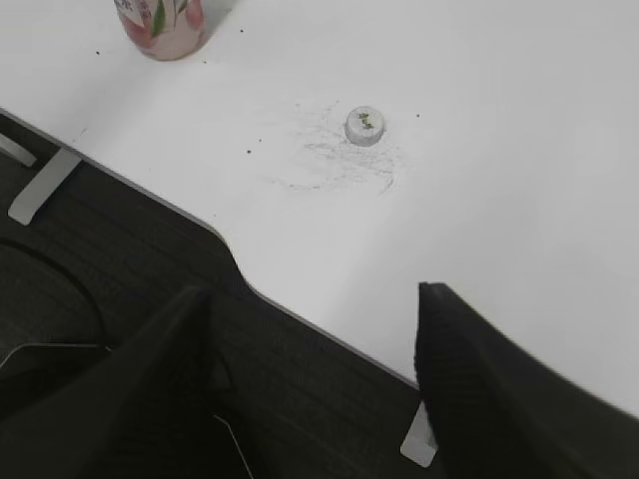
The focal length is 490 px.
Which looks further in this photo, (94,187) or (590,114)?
(94,187)

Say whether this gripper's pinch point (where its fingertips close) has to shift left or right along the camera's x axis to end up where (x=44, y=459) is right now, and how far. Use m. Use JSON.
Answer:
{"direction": "left", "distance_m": 0.032}

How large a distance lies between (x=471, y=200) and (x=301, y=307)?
15.1cm

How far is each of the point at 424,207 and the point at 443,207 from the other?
0.01 meters

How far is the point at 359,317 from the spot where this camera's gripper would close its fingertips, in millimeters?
217

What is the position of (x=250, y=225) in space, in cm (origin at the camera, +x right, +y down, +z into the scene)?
(-5.2, 0.3, 35.5)

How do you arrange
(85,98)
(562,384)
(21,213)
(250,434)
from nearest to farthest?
(562,384), (85,98), (250,434), (21,213)

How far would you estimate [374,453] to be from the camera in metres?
0.99

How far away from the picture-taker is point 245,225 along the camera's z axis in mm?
355

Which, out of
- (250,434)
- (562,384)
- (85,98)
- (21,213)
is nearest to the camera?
(562,384)

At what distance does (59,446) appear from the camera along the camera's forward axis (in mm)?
61

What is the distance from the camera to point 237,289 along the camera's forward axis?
111.1 centimetres

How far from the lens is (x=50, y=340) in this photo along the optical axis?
3.456 feet

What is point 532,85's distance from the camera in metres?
0.41

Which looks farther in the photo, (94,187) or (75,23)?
(94,187)

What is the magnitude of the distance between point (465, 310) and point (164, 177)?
0.31m

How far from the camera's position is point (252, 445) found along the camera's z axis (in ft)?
3.26

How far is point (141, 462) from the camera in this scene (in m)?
0.07

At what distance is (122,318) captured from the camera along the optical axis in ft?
3.54

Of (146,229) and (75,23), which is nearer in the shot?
(75,23)

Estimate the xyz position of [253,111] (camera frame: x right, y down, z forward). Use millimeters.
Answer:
(-55, -88, 394)

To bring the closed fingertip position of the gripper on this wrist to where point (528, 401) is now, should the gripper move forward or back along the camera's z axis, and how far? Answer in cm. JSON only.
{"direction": "back", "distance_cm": 4.9}

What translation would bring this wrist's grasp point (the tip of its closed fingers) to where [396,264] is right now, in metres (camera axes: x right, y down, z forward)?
(0.054, 0.006, 0.227)

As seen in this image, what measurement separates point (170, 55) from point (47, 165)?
0.95 metres

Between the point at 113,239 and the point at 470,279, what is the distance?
1.00 meters

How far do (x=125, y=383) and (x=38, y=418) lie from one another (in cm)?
1.2

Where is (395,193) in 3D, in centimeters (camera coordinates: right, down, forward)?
(5.6, -2.1, 37.0)
